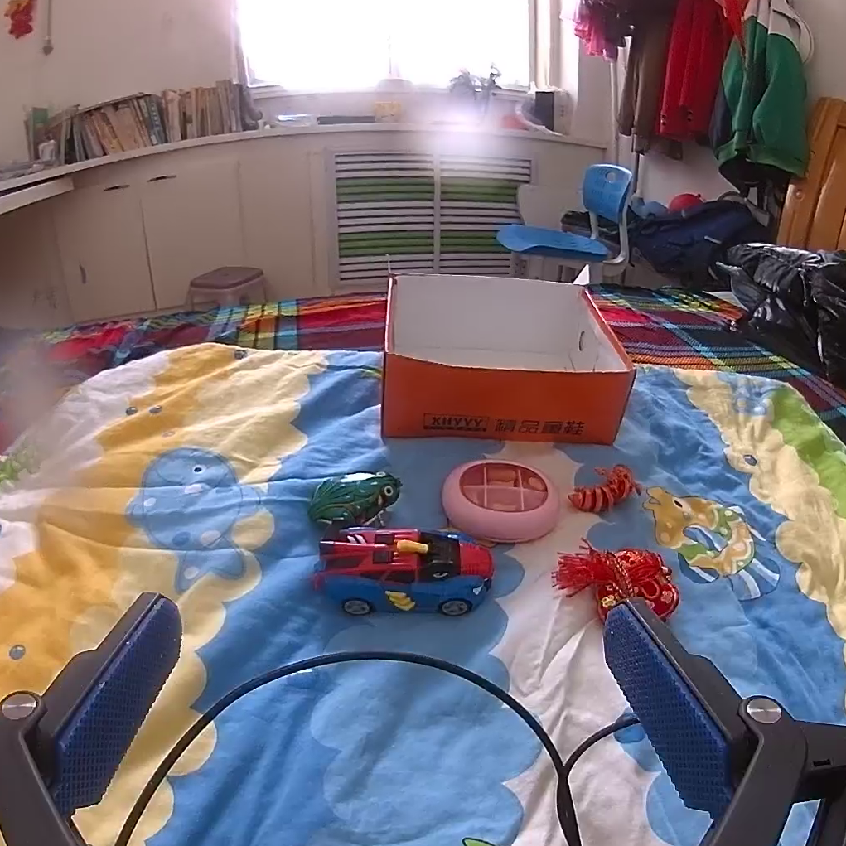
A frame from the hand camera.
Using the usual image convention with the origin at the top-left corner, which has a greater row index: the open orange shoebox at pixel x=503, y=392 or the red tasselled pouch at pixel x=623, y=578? the red tasselled pouch
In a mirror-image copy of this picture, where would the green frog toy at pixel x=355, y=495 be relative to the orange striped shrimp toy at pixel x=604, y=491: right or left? right
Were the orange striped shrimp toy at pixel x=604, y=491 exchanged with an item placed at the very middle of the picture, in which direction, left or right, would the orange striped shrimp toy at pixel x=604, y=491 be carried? left
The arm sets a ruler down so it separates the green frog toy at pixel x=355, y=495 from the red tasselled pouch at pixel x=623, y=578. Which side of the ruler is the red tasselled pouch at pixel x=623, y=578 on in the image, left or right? right
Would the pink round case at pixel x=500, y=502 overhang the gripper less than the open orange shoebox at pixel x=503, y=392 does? yes
